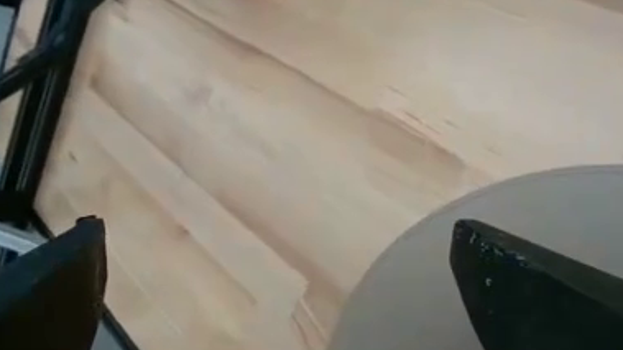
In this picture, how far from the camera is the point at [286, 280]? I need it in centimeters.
~43.5 cm
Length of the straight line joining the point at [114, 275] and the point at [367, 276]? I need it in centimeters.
~31.4 cm
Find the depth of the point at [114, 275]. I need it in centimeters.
~57.0 cm
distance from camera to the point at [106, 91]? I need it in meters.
~0.580 m
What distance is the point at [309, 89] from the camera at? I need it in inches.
~16.6 in
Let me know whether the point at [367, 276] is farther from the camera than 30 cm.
yes
